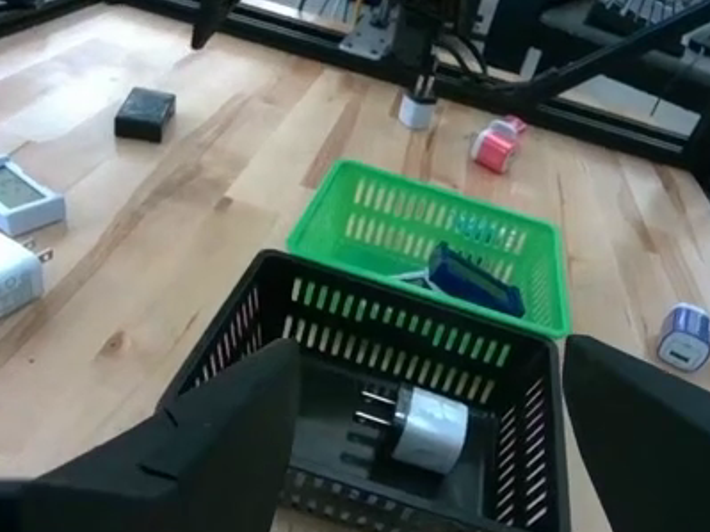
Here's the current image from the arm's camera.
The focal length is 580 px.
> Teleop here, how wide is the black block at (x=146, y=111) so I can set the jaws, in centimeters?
Probably around 3.7cm.
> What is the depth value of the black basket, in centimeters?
It's roughly 29.3cm from the lens.
